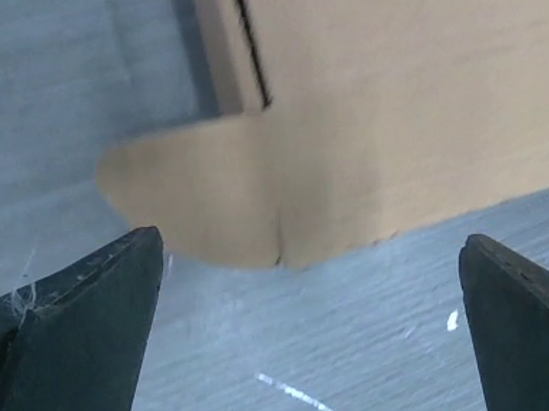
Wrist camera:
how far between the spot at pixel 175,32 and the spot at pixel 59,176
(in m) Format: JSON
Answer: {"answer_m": 0.07}
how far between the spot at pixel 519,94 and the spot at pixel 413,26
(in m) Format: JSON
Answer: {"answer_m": 0.05}
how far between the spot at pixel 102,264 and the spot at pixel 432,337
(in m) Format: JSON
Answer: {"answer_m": 0.19}
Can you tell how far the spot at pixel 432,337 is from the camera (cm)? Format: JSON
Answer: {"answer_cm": 27}
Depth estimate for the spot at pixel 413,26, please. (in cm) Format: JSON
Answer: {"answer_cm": 18}
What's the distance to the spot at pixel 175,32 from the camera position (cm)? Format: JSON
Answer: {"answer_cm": 22}
